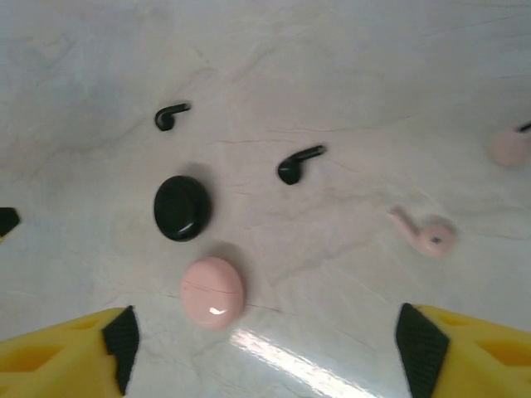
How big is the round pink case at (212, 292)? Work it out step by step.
True span: about 4.7 cm
Endpoints: (212, 257), (212, 329)
Span in the image = 329 - 257 = 72 px
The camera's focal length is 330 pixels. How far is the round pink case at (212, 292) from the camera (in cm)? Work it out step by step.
Distance from the camera = focal length * true span / span in the image = 330 * 4.7 / 72 = 21.5 cm
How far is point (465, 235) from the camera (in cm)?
15.9
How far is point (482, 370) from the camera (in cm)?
5.8
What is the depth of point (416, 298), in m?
0.170
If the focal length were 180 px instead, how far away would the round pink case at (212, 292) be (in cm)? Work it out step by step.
Distance from the camera = focal length * true span / span in the image = 180 * 4.7 / 72 = 11.8 cm
